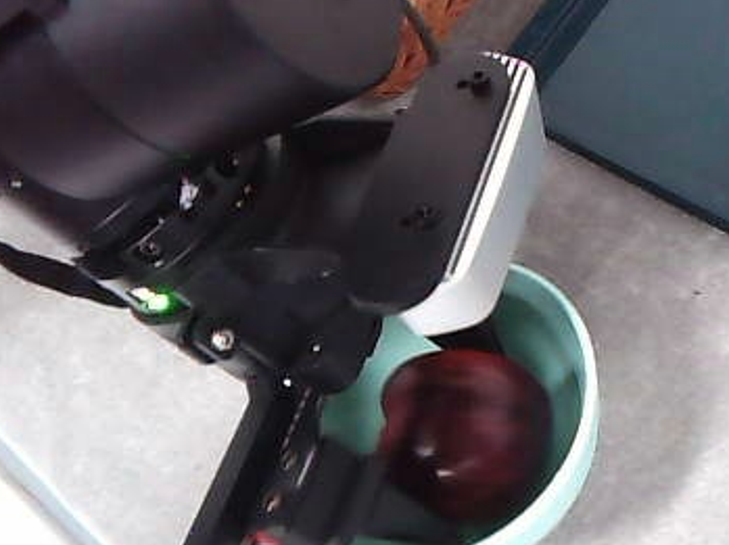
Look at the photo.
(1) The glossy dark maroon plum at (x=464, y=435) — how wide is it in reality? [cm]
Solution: 5.7 cm.
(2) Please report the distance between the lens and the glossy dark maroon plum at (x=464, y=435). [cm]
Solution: 30.5 cm.
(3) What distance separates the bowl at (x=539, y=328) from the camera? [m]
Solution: 0.338 m.
